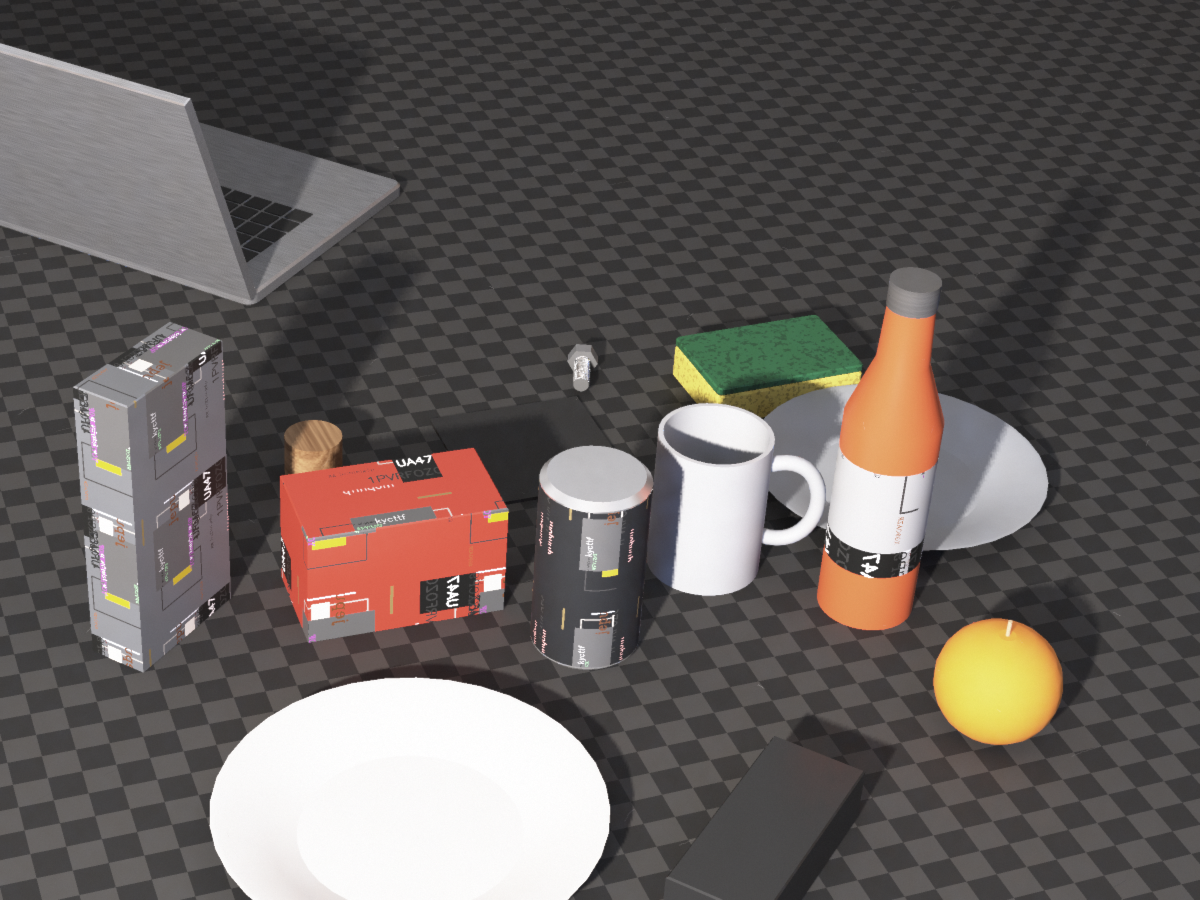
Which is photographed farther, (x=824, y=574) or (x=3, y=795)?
(x=824, y=574)

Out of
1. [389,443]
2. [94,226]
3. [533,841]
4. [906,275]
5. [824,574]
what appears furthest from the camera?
[94,226]

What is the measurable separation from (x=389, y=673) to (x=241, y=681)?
0.09 metres

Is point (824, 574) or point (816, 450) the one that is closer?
point (824, 574)

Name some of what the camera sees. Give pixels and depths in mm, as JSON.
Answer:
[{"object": "sponge", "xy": [764, 363], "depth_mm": 1600}, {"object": "plate", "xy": [409, 798], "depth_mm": 1245}]

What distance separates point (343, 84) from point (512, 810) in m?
0.95

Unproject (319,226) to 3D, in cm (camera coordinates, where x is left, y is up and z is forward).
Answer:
(21.8, 17.4, 176.8)

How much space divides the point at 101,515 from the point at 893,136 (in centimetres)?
95.3

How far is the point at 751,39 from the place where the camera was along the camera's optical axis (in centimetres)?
215.7

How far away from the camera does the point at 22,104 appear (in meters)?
1.61

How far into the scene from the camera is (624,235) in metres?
1.81

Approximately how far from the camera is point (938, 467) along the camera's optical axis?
1554mm

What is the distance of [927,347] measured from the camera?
4.310 ft

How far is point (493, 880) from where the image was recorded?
3.925 ft

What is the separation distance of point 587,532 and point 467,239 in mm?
550

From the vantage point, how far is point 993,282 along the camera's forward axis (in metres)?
1.79

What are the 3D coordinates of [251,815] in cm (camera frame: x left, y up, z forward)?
(18.6, -19.5, 121.2)

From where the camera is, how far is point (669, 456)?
1.38 metres
